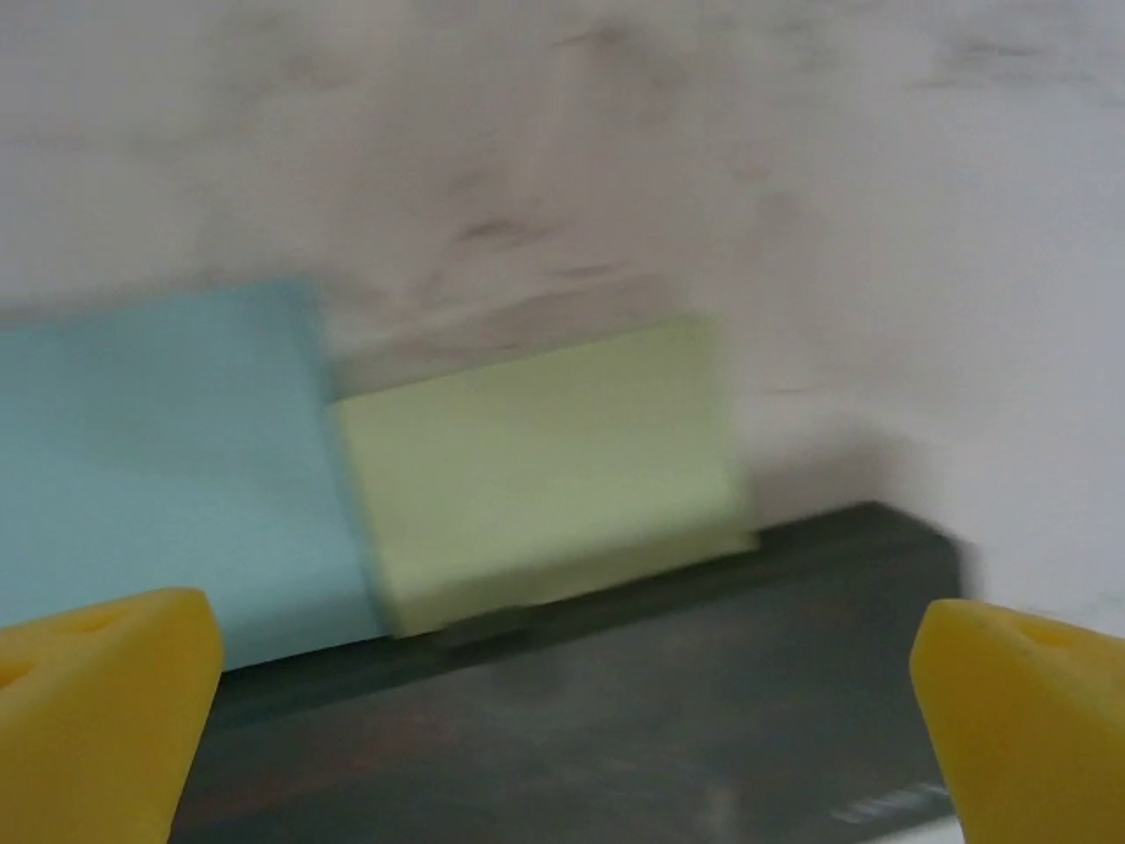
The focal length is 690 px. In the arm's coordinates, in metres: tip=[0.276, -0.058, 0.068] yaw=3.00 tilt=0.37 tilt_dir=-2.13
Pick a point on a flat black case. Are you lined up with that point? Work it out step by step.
Flat black case: pixel (580, 702)
Going straight down, the gripper lands at: (531, 523)
Offset right in the picture ≈ 0.009 m
Offset up in the picture ≈ -0.032 m
Picture right, in the arm's axes = (cos(yaw), sin(yaw)) = (cos(3.00), sin(3.00)) = (-0.990, 0.141)
Picture up, in the arm's axes = (-sin(yaw), cos(yaw)) = (-0.141, -0.990)
Move = offset right × picture right + offset up × picture up = 0.009 × (-0.990, 0.141) + (-0.032) × (-0.141, -0.990) = (-0.004, 0.033) m
New position = tip + move = (0.276, -0.058) + (-0.004, 0.033) = (0.272, -0.025) m
Length of the move = √((-0.004)² + 0.033²) = 0.033 m
Lined up (within 0.02 m)? 0.033 ≥ 0.02, so no
